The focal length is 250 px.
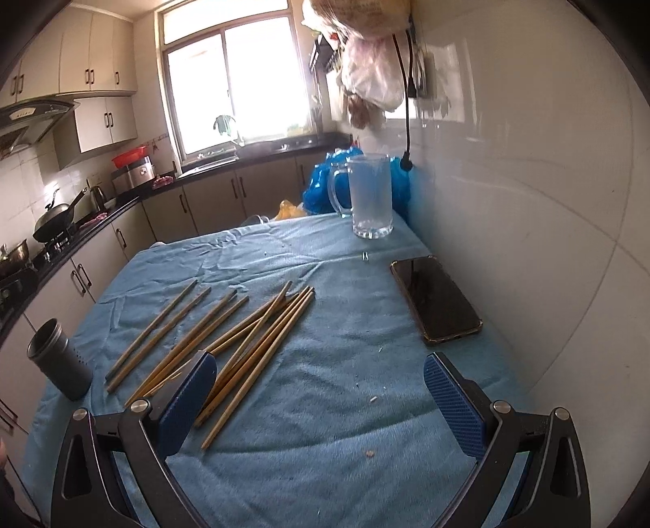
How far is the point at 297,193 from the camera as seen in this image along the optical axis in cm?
144.0

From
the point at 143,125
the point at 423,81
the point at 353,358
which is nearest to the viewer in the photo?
the point at 353,358

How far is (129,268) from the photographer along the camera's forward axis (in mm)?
502

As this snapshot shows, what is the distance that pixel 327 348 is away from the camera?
0.879 ft

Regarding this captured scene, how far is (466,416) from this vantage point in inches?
2.61

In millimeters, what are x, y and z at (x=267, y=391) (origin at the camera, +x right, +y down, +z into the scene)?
(-53, 111, 230)

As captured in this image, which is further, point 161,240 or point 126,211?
point 161,240

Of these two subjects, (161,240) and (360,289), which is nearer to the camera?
(360,289)

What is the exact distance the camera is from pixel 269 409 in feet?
0.699

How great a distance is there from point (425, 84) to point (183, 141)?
2064 mm

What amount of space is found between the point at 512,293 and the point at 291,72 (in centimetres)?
206.6

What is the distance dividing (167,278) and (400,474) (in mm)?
496

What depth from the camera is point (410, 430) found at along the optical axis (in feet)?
0.582

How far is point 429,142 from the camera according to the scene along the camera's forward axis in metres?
0.481

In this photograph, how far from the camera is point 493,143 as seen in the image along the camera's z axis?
28.0cm

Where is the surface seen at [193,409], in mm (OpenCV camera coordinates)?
(-51, 51, 81)

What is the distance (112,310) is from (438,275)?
58.7 cm
